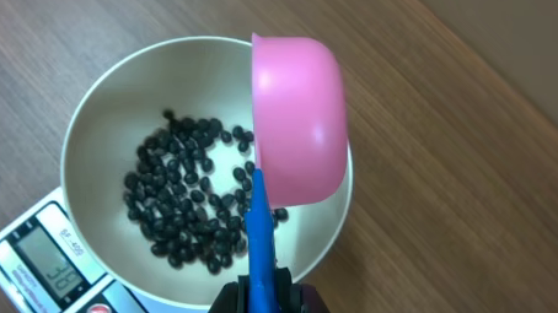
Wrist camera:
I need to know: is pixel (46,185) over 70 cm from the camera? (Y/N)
N

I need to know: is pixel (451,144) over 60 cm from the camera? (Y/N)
N

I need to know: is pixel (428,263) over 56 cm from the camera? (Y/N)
N

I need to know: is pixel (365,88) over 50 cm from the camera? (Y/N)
N

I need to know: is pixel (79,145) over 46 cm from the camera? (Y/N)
N

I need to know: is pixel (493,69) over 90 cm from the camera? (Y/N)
N

